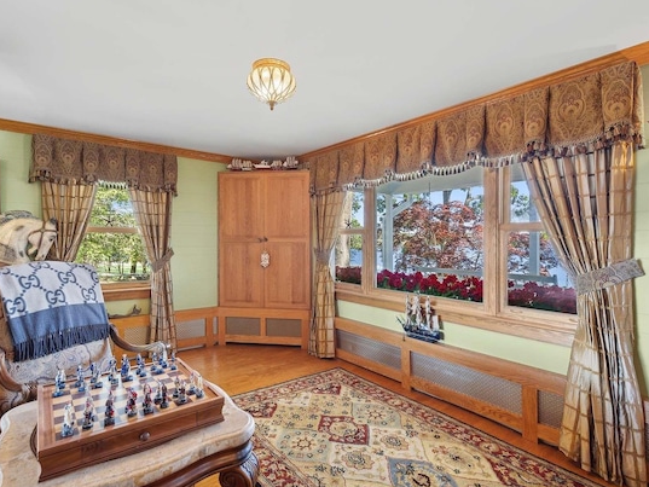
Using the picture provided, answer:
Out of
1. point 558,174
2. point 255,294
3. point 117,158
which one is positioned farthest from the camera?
point 255,294

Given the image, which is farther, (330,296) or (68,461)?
(330,296)

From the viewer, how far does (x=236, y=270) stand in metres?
4.29

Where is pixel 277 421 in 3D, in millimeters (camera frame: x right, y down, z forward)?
(-354, 1312, 2530)

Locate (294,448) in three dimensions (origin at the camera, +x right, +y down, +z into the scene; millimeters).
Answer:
(-200, 1318, 2202)

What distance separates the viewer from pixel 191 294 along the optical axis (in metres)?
4.20

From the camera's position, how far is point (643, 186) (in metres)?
2.05

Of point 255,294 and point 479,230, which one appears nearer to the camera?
point 479,230

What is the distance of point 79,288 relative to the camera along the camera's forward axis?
2136mm

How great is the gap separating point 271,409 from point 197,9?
104 inches

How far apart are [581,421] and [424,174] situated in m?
2.03

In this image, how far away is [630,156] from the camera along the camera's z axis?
2.05m

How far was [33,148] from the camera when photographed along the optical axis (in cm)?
316

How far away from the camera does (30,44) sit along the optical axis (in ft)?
6.04

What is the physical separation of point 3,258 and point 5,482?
6.79 ft

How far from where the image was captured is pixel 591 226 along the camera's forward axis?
217cm

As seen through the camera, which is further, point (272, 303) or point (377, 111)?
point (272, 303)

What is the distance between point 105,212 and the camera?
3.71 meters

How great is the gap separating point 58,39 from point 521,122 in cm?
287

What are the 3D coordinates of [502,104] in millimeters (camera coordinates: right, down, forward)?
(1259, -991, 2549)

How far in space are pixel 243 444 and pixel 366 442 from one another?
126cm

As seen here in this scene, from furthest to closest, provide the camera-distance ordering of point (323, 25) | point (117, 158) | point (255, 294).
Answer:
point (255, 294) → point (117, 158) → point (323, 25)

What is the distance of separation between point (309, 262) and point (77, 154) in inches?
106
